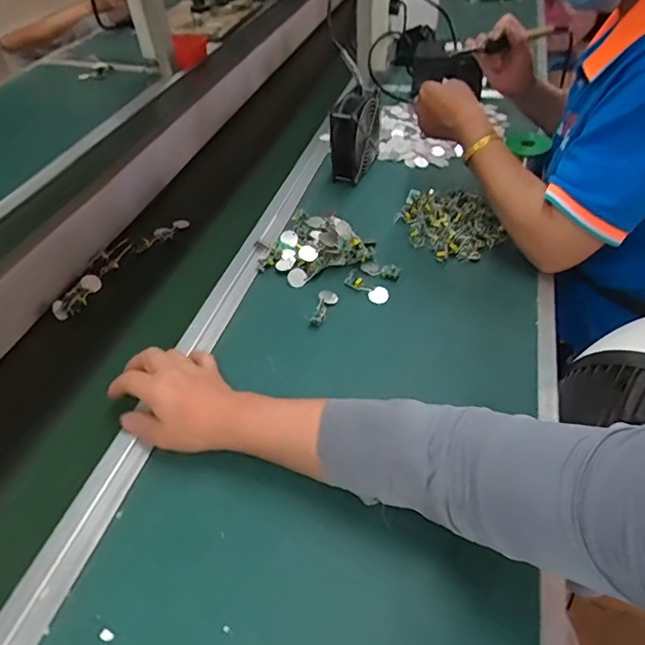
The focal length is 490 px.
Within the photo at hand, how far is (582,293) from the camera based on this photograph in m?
0.693

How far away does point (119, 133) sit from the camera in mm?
1013

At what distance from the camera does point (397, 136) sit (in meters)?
0.924

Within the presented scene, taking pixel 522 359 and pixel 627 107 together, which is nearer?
pixel 627 107

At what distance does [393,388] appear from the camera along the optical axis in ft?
1.863

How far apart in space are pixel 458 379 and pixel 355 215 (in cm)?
33.3

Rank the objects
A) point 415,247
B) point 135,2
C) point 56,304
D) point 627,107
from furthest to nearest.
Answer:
point 135,2 > point 415,247 > point 56,304 > point 627,107

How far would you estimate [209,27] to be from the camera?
4.763 ft

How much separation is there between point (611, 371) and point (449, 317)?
0.197 metres

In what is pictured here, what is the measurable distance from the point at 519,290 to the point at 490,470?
35.0cm

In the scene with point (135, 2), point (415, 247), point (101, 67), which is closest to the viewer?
point (415, 247)

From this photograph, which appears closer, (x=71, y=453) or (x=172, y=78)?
(x=71, y=453)

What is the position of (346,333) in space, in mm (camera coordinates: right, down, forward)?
(29, 14, 602)

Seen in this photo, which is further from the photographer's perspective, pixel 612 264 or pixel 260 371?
pixel 612 264

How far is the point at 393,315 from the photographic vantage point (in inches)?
24.48

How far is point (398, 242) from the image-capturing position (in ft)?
2.359

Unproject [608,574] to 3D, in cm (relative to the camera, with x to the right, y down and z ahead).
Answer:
(14.9, 13.1, 25.3)

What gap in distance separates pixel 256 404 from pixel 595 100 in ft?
1.617

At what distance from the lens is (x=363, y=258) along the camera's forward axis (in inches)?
27.13

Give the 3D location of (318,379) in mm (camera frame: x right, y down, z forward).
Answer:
(-4, 66, 569)

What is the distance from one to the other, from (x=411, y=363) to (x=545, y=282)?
211mm

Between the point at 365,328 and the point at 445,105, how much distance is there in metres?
0.331

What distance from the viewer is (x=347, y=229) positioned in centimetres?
66.4
